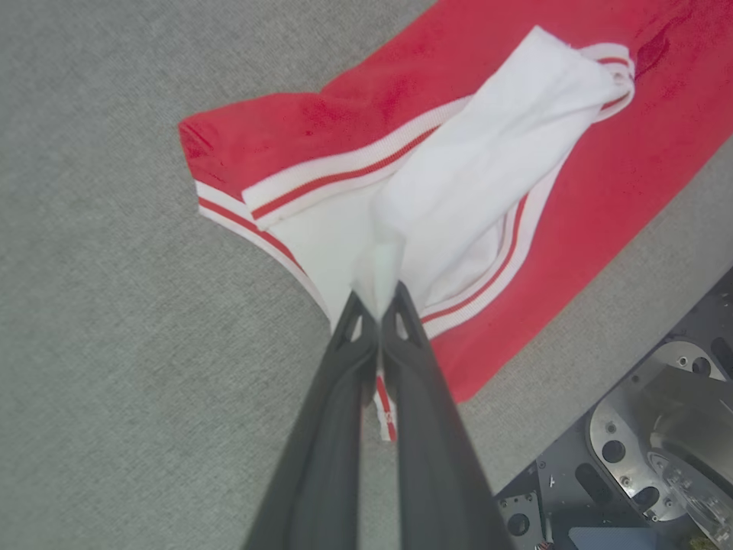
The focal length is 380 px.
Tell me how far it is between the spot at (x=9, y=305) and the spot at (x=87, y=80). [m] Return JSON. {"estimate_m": 0.119}
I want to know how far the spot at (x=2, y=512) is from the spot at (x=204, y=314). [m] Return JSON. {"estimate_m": 0.150}
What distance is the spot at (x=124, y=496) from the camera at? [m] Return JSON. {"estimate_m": 0.195}
